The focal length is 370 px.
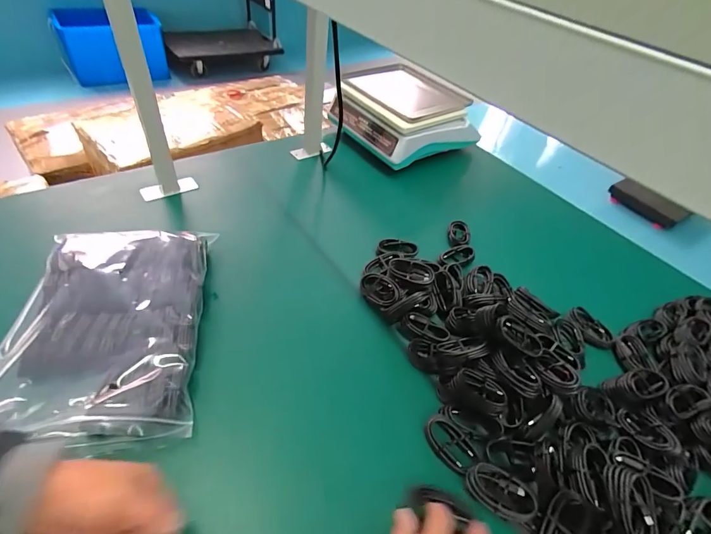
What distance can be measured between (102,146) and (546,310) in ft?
4.795

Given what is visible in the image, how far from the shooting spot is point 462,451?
448 mm

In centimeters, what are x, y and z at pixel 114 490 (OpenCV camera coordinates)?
(-18.2, 16.9, 27.9)

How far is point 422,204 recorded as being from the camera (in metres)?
0.886

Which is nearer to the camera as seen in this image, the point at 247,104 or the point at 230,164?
the point at 230,164

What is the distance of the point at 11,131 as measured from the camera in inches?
70.41

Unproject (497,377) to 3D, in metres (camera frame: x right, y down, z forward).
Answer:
(0.191, 0.149, 0.499)

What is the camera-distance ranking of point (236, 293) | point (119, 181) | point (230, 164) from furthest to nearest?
point (230, 164) → point (119, 181) → point (236, 293)

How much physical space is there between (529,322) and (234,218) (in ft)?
1.844

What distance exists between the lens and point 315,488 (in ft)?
1.598

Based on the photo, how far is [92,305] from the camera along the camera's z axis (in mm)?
489

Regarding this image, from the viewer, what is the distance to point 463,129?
93.7 cm

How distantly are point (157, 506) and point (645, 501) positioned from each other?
0.479m

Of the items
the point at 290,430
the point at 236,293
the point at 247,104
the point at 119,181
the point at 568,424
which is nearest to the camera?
the point at 568,424

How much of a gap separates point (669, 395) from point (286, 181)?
754 millimetres

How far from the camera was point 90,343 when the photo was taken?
1.478 ft

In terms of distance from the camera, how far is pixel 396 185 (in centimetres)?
88.5

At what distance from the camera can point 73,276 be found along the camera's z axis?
51.9 centimetres

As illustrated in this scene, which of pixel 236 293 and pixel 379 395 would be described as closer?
pixel 379 395

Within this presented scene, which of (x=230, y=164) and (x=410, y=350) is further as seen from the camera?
(x=230, y=164)

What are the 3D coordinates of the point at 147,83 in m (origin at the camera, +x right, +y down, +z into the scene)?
(-0.361, -0.318, 0.641)

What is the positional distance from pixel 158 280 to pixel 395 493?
16.81 inches

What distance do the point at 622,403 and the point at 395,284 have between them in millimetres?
359
